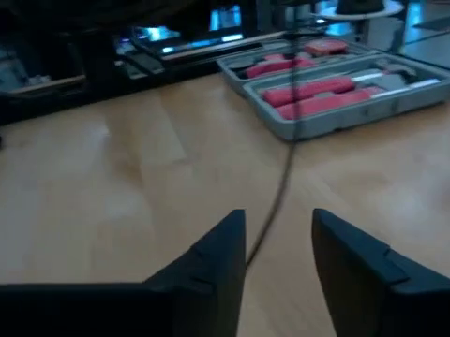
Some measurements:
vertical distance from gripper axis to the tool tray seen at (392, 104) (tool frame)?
up 1.1 cm
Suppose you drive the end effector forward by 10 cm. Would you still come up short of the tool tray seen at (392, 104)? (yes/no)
yes
